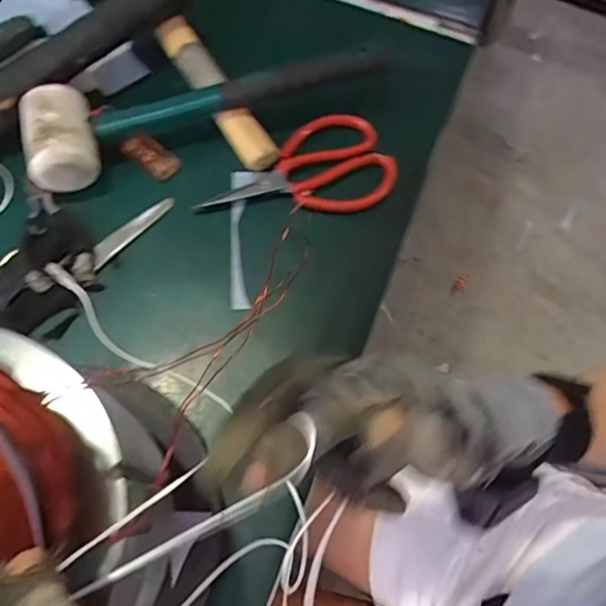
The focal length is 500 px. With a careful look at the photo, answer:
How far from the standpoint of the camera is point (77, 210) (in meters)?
0.384

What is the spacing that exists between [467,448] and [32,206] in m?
0.346

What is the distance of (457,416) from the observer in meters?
0.213

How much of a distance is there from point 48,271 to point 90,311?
0.041 metres

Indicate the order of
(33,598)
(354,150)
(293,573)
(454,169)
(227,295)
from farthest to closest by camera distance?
1. (454,169)
2. (354,150)
3. (227,295)
4. (293,573)
5. (33,598)

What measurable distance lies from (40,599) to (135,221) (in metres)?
0.307

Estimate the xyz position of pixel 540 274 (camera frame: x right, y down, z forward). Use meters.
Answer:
(0.574, -0.069, 1.204)

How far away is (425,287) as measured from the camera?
3.780 ft

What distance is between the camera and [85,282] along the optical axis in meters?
0.352

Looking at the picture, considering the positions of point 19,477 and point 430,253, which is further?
point 430,253

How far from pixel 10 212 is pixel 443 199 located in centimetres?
92.4

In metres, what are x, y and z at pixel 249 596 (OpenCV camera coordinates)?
(-0.031, 0.171, 0.291)

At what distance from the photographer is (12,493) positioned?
14.0 centimetres

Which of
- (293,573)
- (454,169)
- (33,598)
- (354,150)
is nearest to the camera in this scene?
(33,598)

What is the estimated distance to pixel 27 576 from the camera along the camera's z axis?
0.126 meters

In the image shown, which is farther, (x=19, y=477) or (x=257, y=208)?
(x=257, y=208)

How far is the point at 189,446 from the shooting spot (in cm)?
31.2

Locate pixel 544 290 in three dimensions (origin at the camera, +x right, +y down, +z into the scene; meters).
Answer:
(0.582, -0.031, 1.204)

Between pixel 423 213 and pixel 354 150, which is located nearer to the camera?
pixel 354 150

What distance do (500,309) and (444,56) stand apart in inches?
32.58

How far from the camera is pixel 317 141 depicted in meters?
0.432

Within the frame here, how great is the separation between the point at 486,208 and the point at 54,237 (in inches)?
43.19

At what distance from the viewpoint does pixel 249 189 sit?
1.270ft
